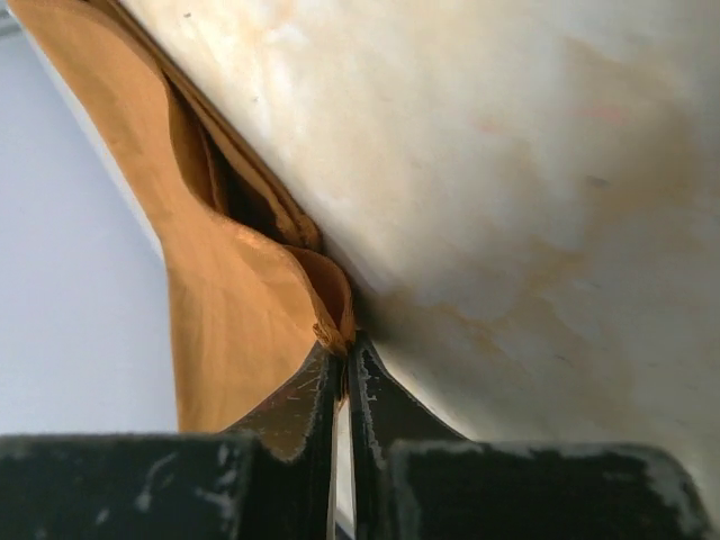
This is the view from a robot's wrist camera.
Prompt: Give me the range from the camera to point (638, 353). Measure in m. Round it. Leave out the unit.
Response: 0.07

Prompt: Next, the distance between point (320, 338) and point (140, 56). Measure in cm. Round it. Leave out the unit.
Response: 13

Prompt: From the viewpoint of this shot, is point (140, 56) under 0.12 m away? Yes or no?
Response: No

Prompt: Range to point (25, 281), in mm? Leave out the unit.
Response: 638

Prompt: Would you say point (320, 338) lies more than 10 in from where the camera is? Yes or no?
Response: No

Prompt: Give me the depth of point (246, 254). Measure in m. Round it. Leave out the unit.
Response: 0.17

